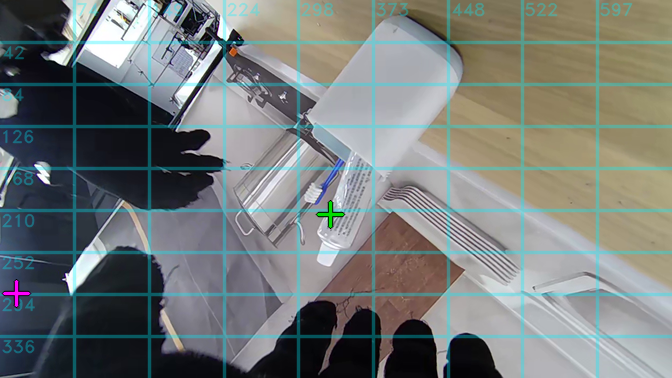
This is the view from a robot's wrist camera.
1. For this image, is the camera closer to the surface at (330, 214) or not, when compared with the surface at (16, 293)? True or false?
True
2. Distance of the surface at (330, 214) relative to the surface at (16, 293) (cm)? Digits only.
378.7
